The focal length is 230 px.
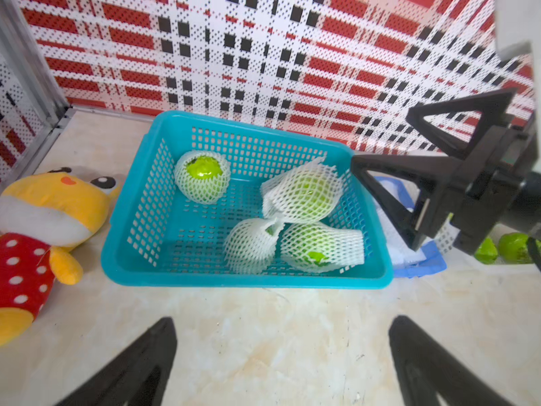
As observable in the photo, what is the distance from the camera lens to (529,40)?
0.102 metres

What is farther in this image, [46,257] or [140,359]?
[46,257]

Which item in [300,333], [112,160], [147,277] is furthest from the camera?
[112,160]

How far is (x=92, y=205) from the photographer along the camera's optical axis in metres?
0.299

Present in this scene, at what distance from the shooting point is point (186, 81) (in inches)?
18.97

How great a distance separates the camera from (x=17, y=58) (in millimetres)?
397

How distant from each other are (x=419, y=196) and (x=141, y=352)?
0.158 metres

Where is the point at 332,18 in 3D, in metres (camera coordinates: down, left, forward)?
(-0.311, -0.113, 0.400)

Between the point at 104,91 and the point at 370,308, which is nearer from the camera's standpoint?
the point at 370,308

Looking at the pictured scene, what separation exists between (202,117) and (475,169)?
14.29 inches

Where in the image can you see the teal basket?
[235,281]

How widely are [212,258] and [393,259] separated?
306 millimetres

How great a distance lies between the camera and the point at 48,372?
0.262m

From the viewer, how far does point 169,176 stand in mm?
382

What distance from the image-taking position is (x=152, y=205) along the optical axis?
1.059 ft

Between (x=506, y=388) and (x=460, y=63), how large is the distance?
0.585 m

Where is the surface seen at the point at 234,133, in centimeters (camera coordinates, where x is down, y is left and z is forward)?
(-11.3, 6.0, 39.8)

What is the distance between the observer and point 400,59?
1.519 ft

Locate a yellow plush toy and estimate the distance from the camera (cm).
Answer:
(24, 239), 26.7 cm
